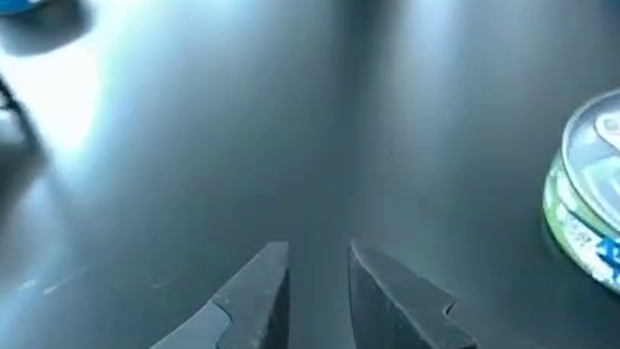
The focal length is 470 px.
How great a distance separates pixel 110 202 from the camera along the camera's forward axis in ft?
0.746

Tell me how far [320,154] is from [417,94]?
65mm

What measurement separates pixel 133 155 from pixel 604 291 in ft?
0.722

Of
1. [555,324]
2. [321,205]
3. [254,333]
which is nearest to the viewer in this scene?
[254,333]

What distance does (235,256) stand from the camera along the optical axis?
0.201 meters

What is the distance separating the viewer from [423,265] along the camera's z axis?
7.52 inches

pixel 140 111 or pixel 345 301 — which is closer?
pixel 345 301

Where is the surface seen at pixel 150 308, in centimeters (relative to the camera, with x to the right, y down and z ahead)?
(-6.5, 5.5, 18.8)

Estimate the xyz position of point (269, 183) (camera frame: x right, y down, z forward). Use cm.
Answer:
(-2.0, 0.4, 22.5)

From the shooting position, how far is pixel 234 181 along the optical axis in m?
0.228

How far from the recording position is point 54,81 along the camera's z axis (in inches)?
11.78

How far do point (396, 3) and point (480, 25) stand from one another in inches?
2.21

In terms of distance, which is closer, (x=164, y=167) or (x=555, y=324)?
(x=555, y=324)

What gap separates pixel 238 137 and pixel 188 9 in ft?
0.471

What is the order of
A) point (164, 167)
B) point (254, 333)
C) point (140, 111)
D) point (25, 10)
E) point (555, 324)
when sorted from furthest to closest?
point (25, 10)
point (140, 111)
point (164, 167)
point (555, 324)
point (254, 333)

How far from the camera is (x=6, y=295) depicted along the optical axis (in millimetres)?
198

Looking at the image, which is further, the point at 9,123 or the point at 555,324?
the point at 9,123

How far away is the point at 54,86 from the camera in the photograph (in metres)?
0.294

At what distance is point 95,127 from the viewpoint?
0.265 meters

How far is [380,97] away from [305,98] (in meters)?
0.040

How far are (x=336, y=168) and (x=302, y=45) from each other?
103 mm

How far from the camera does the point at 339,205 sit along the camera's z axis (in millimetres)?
213

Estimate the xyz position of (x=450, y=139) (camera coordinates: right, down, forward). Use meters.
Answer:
(0.067, -0.017, 0.233)
